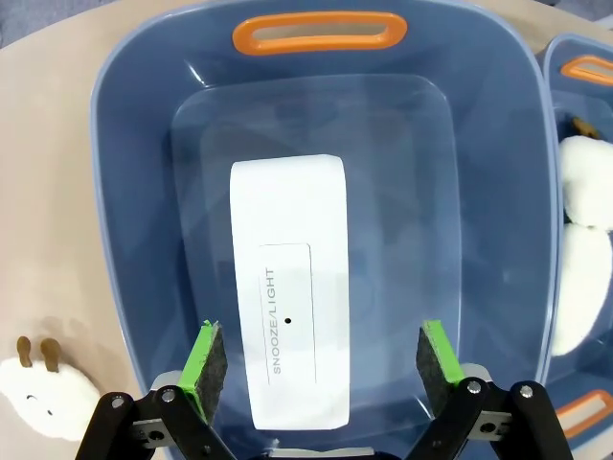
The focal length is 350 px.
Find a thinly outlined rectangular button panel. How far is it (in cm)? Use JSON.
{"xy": [288, 312], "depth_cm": 14.1}
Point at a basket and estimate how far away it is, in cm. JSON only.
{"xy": [124, 191], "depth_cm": 13.7}
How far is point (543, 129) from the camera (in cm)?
13.1
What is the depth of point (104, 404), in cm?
8.2
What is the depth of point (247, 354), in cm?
14.3
